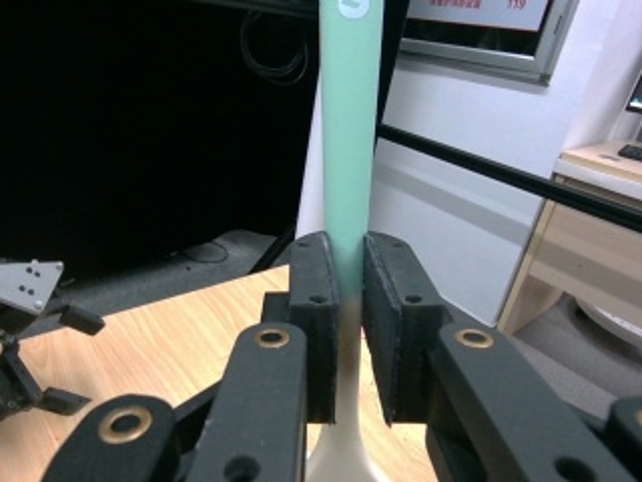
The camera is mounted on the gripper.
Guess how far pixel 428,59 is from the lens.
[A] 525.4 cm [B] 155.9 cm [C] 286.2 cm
[B]

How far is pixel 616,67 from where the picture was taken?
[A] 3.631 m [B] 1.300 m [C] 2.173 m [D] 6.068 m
[B]

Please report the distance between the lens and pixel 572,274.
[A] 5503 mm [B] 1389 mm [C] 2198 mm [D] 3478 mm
[B]

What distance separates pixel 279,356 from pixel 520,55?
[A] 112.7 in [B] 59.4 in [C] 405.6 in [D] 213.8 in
[B]

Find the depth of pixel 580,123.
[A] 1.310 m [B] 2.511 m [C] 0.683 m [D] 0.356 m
[A]

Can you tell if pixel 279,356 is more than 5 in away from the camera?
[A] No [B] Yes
[A]

